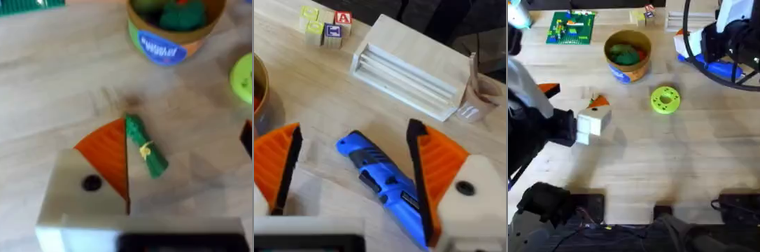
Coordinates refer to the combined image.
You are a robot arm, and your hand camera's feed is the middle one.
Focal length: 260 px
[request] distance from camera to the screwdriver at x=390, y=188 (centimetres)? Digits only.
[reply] 33.7
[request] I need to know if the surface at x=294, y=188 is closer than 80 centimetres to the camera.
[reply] Yes.
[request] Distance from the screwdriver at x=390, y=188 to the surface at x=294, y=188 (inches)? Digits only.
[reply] 5.3
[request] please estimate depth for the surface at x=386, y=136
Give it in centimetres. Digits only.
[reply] 43.1
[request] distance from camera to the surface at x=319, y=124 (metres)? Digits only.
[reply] 0.408
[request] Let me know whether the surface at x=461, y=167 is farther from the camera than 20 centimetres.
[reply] No.
